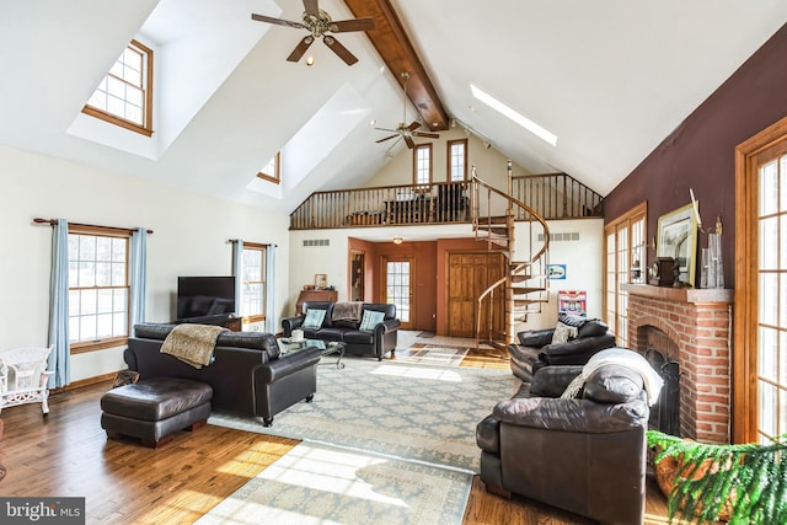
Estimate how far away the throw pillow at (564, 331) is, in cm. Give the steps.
Edges: (553, 333), (577, 333)
Real size ≈ 30.2 cm
Size in the image = 577 - 553 = 24 px
Focal length ≈ 380 px
Depth = focal length · real size / size in the image = 380 · 30.2 / 24 = 478.2 cm
